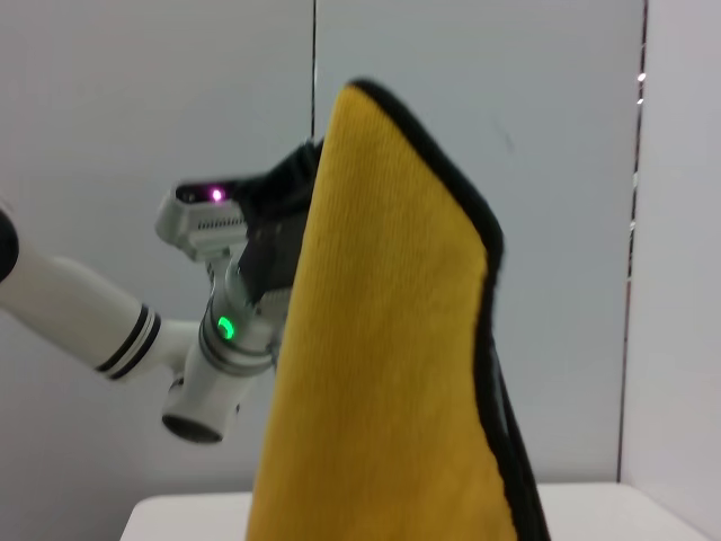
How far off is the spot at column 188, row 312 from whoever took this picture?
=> 755 mm
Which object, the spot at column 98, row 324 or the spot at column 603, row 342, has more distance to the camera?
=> The spot at column 603, row 342
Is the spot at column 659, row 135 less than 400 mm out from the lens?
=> No
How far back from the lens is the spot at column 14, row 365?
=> 725 mm
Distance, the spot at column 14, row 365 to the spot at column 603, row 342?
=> 668 mm
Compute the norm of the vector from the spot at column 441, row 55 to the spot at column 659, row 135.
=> 264 mm
